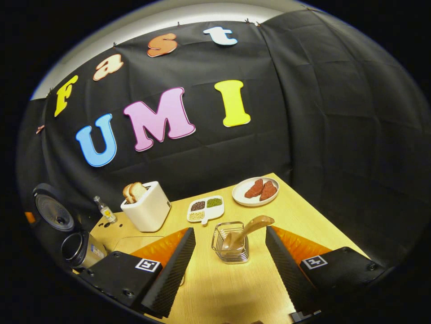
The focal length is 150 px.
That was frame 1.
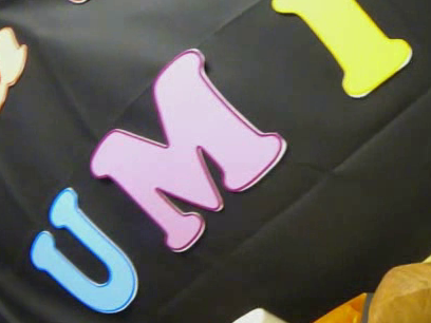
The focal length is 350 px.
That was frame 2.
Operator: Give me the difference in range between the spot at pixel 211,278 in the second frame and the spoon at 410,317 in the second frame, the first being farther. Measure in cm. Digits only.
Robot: 64.5
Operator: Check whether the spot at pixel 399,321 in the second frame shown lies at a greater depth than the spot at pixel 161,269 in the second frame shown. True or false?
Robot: false
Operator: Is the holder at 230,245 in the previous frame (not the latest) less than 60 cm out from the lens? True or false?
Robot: true
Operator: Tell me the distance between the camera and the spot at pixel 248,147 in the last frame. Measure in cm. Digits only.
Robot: 66.2
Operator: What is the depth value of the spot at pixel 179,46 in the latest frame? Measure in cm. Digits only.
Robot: 68.1
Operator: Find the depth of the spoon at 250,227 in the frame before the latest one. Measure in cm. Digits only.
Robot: 20.9
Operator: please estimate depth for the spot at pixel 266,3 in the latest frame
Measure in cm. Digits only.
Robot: 63.5
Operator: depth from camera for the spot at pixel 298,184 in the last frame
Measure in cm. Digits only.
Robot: 64.8
